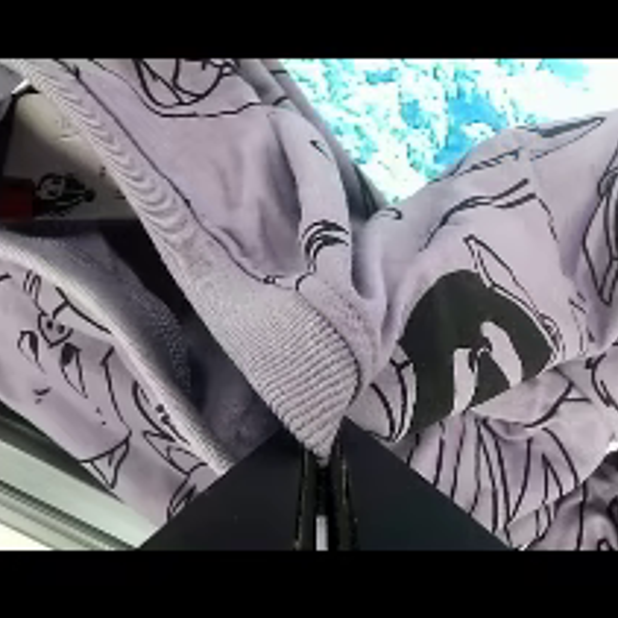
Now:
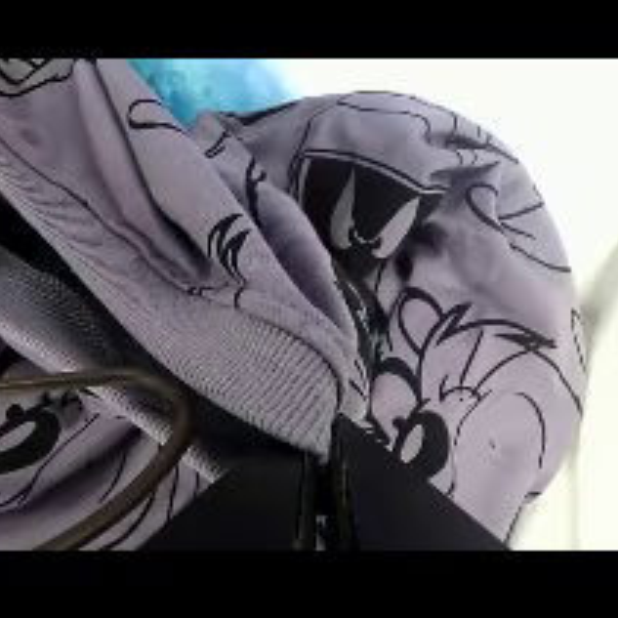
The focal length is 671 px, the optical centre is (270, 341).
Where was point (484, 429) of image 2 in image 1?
out of view
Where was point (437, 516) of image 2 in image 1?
on the gripper
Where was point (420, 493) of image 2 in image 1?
on the gripper
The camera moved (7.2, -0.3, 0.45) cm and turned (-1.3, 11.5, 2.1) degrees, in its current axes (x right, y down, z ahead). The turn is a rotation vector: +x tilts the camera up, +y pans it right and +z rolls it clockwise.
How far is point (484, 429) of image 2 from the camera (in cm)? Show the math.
Same point in image 1: out of view, so can't triangulate
Depth by eye ≈ 29.2 cm
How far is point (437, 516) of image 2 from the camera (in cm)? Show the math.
Same point in image 1: it moves with the camera, so can't triangulate
Depth by eye ≈ 11.3 cm
